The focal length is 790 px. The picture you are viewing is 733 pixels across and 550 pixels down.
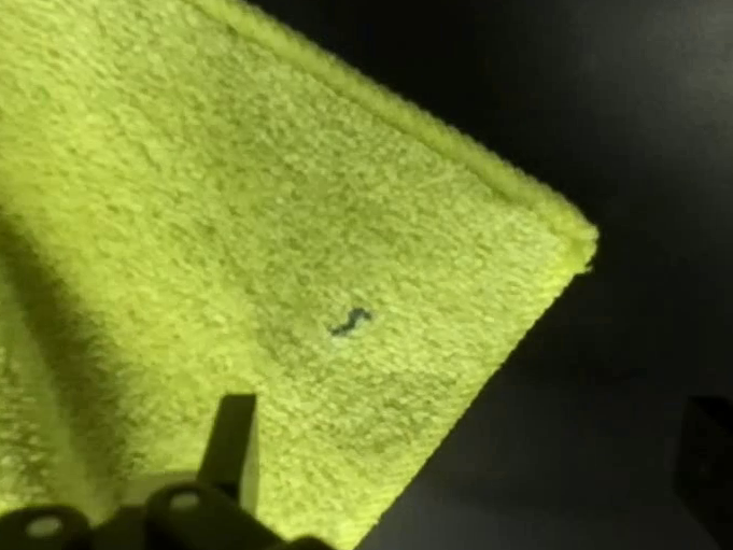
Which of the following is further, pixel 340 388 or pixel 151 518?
pixel 340 388

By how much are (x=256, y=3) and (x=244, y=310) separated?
0.066 m

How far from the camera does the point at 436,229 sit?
17.3 centimetres

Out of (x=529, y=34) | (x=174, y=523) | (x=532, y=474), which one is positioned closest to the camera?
(x=174, y=523)

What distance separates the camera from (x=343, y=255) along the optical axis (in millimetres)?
175

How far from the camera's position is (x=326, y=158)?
0.168 metres

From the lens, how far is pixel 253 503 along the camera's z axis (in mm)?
140

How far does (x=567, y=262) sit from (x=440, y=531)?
0.249ft

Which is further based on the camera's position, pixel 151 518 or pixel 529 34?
pixel 529 34

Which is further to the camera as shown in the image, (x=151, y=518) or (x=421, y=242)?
(x=421, y=242)

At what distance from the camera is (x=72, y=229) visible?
171mm

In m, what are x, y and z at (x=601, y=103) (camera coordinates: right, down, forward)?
(0.048, -0.035, 0.166)

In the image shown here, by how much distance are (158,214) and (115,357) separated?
36 millimetres

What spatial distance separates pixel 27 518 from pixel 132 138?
0.292 ft

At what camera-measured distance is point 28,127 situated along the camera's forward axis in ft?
0.536

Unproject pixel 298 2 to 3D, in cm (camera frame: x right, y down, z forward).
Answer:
(-1.4, -5.4, 16.0)

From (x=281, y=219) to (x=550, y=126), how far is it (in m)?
0.060

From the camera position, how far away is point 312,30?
161 millimetres

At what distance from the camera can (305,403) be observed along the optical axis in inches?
7.31

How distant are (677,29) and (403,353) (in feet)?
0.286

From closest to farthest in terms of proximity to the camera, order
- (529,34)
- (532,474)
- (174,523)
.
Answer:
(174,523) < (529,34) < (532,474)

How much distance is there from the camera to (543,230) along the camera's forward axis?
173 millimetres

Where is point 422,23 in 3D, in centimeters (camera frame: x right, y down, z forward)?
(1.1, -5.0, 16.1)
